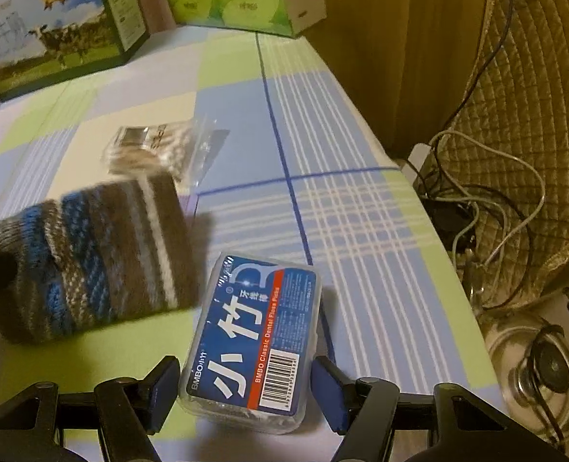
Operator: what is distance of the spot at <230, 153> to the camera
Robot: 0.296 m
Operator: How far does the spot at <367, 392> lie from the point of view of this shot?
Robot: 0.090 m
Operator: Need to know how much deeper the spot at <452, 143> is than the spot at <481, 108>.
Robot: 0.111 m
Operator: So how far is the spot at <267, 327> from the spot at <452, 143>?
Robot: 0.751 m
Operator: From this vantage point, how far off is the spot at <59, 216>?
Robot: 0.186 m
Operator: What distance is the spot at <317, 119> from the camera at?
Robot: 0.319 m
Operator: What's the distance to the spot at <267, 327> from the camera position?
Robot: 0.135 m
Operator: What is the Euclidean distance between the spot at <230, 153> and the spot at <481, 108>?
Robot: 0.583 m
